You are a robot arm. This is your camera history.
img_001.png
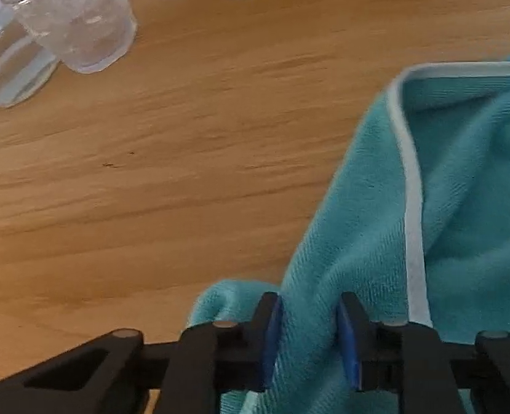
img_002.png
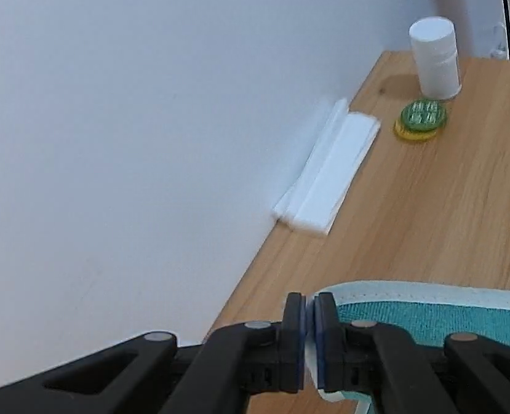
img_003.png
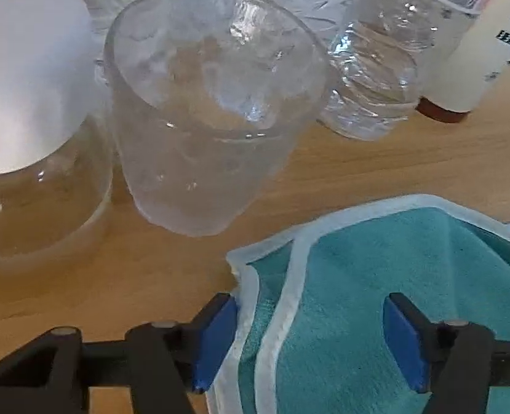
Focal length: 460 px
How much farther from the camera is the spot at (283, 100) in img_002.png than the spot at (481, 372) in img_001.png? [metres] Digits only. 0.30
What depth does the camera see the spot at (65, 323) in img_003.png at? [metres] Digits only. 0.18
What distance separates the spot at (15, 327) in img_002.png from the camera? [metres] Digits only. 0.23
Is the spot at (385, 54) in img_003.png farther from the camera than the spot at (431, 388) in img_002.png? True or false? True.
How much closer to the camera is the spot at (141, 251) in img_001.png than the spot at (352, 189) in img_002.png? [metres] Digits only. 0.11
